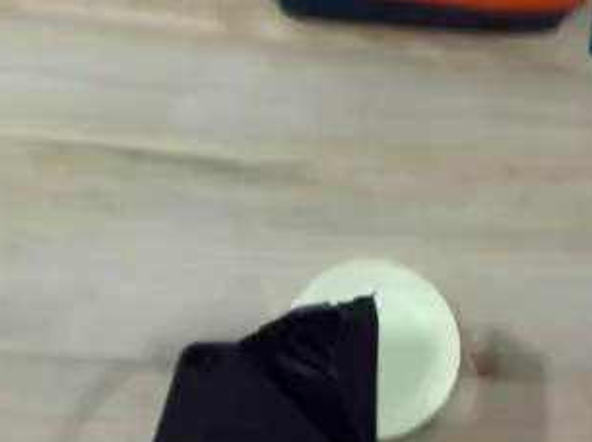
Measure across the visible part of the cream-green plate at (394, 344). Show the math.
Physical span ≈ 11.7 cm
Opposite edges: (340, 262), (439, 412)
Span in the image = √((439 − 340)² + (412 − 262)²) = 180 px
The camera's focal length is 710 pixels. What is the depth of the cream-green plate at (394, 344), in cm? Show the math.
Depth = focal length × physical span / span in the image = 710 × 11.7 / 180 = 46.1 cm
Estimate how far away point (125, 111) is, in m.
0.47
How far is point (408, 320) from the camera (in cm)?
46.3
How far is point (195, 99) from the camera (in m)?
0.48
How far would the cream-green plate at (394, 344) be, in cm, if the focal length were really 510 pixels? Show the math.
Depth = focal length × physical span / span in the image = 510 × 11.7 / 180 = 33.1 cm
